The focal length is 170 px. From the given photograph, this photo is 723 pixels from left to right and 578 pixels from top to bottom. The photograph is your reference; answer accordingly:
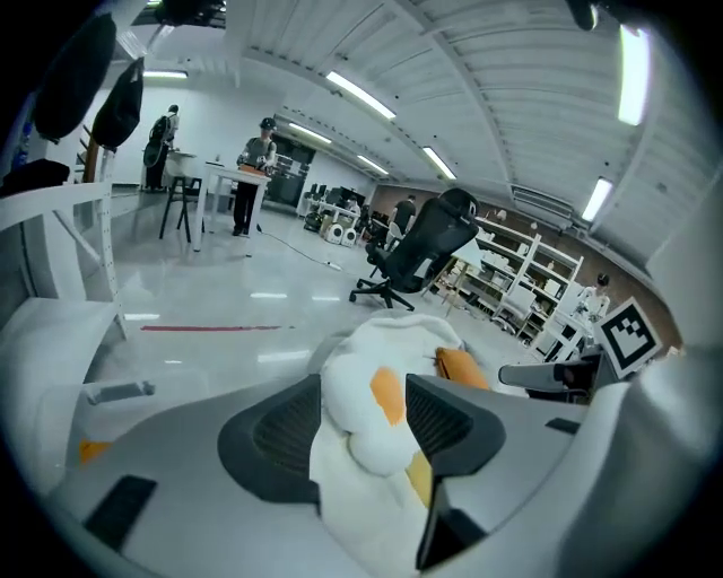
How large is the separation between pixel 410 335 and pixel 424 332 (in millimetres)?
84

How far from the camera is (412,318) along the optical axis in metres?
0.636

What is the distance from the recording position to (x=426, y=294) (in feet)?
8.447

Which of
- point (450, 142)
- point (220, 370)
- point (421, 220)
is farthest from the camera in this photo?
point (450, 142)

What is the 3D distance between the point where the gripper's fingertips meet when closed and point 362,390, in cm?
21.2

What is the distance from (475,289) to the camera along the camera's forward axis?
344.0 centimetres

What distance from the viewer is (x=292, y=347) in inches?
30.49

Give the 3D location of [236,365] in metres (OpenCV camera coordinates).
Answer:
(-0.512, 0.296, 0.563)

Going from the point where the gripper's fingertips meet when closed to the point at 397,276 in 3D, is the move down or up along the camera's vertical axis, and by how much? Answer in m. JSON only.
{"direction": "up", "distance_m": 0.166}

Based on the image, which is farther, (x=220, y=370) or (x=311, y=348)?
(x=311, y=348)

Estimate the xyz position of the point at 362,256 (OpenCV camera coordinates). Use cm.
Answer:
(-3.9, -66.3, 320.1)

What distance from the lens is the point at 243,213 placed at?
1.815m

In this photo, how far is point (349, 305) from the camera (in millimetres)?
1370

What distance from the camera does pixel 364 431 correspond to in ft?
0.761

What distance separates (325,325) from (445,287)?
1695 millimetres

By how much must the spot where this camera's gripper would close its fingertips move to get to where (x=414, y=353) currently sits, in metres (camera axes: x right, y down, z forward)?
(0.168, 0.166, 0.460)

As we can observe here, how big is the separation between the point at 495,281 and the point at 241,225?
453.4 centimetres

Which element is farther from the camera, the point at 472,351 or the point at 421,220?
the point at 421,220

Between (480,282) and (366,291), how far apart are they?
10.682ft

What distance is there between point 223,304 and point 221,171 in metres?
1.114

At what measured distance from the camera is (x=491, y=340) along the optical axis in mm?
1886

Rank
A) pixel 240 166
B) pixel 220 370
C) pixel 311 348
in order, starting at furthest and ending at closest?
pixel 240 166
pixel 311 348
pixel 220 370

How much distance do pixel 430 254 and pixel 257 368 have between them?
3.891 ft

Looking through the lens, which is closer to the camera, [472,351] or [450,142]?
[472,351]

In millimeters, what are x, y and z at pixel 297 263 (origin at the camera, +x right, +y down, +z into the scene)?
(-715, -303, 1760)

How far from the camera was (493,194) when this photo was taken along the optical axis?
11.225ft

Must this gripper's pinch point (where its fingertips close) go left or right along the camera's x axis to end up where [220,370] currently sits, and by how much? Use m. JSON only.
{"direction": "left", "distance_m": 0.558}
